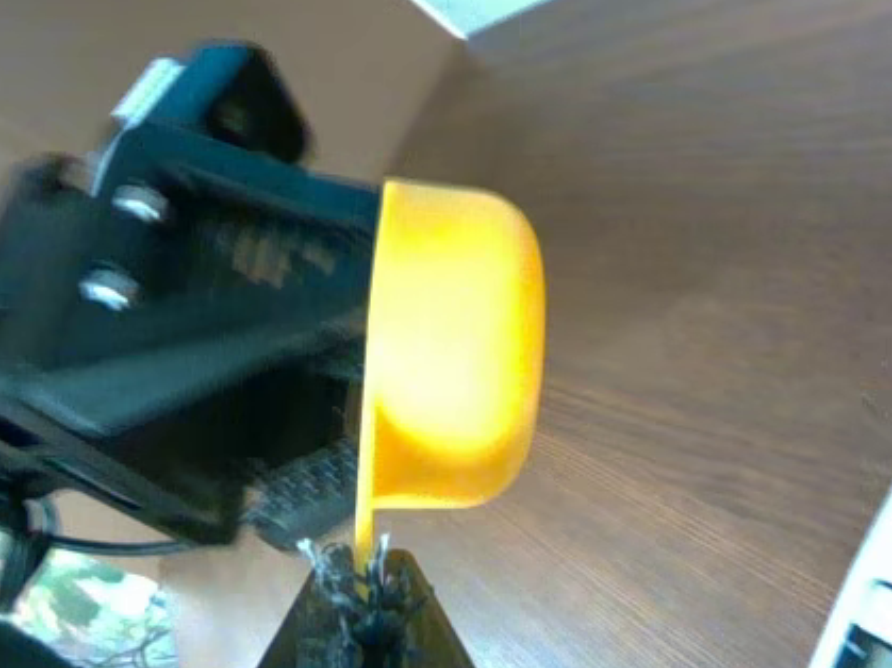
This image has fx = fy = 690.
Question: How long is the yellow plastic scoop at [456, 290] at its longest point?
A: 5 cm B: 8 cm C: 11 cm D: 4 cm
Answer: A

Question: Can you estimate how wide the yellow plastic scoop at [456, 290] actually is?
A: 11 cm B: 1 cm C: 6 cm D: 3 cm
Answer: D

